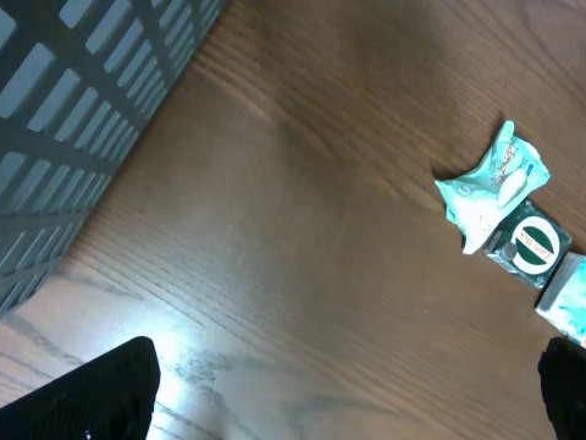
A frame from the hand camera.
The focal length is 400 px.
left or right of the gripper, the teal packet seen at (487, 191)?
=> Right
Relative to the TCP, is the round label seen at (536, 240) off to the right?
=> Yes
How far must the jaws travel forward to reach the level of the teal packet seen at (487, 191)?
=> ~26.9 cm
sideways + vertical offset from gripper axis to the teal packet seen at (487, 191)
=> Right: 13.0 cm / down: 6.3 cm
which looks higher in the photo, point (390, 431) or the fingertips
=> The fingertips
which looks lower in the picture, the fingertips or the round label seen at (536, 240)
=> The fingertips
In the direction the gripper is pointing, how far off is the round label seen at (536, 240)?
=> ~26.5 cm
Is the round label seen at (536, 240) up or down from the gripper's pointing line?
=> Down
